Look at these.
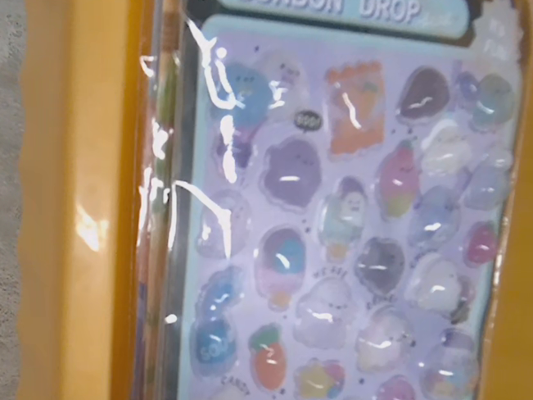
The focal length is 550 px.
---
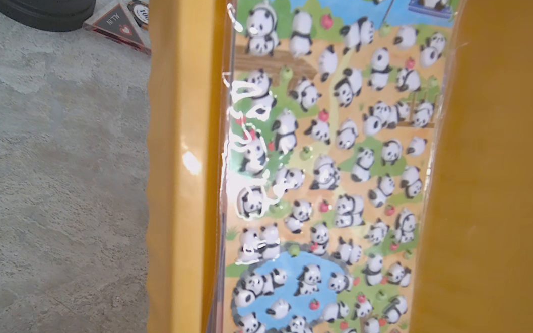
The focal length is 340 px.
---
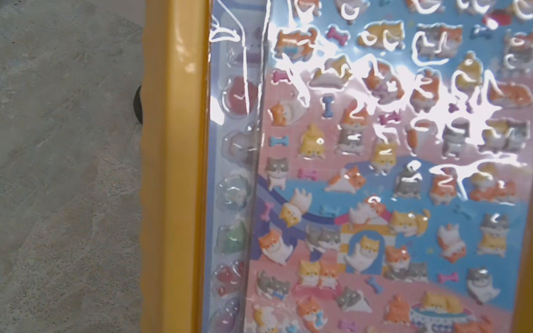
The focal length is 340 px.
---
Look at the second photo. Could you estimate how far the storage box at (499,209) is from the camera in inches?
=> 7.5 inches
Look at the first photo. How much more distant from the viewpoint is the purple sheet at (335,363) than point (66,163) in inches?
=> 3.5 inches
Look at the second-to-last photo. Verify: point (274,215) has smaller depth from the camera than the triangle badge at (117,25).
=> yes
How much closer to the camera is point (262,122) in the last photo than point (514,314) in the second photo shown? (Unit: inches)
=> 2.3 inches
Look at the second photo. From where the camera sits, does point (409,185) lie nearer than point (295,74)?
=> no
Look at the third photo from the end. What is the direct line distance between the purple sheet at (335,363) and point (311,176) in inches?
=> 1.9 inches
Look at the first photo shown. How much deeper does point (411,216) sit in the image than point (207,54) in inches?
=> 1.6 inches
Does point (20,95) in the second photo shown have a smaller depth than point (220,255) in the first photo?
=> no
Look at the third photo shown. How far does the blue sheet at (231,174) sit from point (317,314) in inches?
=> 2.5 inches
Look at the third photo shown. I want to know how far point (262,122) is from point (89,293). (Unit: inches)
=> 8.0 inches
